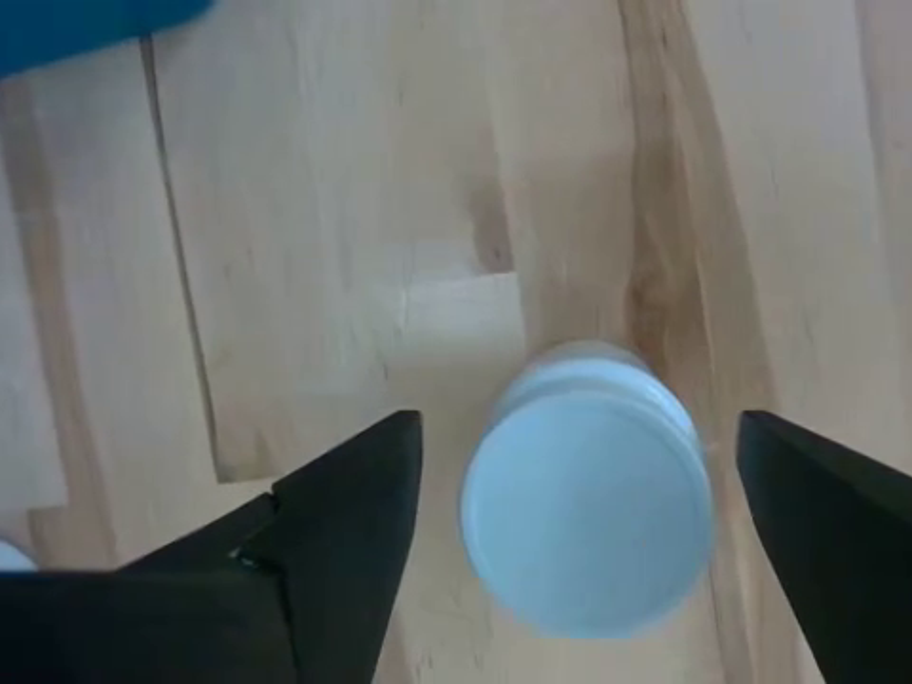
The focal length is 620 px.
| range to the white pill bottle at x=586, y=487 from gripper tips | 1 inch. |
